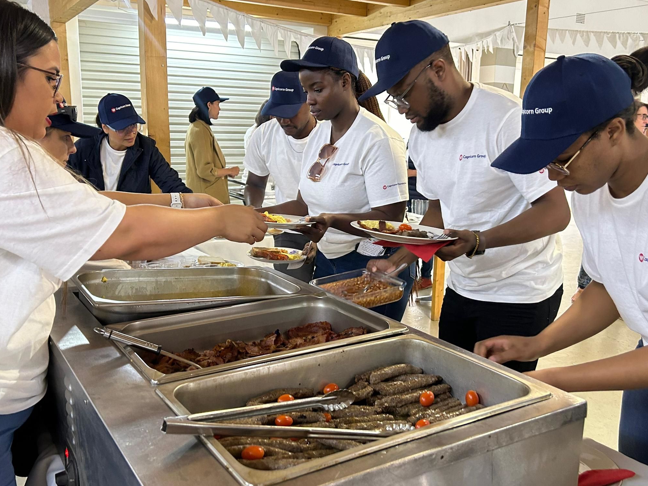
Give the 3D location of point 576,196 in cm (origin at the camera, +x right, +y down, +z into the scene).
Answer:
(67, -12, 159)

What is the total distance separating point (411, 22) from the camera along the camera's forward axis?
2030 mm

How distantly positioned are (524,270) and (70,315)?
1.51 metres

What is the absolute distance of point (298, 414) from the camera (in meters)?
1.17

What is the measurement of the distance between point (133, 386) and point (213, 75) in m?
8.16

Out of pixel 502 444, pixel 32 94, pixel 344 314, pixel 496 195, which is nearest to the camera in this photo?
pixel 502 444

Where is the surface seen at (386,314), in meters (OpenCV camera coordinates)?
(0.25, 0.29, 2.40)

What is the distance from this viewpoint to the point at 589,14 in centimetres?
908

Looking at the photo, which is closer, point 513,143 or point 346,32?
point 513,143

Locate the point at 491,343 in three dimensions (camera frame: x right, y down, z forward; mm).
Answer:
(441, 264, 1560)

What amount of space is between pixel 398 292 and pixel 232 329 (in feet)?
2.08

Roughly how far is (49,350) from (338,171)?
59.5 inches

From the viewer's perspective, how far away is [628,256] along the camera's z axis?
1.42 meters

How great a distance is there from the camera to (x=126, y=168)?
3.77 m

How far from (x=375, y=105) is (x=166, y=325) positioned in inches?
77.5

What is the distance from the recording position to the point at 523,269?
212 cm

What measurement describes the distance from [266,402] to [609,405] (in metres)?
3.02

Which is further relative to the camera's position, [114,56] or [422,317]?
[114,56]

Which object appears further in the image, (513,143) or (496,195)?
(496,195)

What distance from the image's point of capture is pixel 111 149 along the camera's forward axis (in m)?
3.78

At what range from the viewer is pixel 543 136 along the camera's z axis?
129 centimetres

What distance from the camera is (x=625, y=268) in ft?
4.74

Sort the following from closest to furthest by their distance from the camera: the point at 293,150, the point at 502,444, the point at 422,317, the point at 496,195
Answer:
the point at 502,444
the point at 496,195
the point at 293,150
the point at 422,317
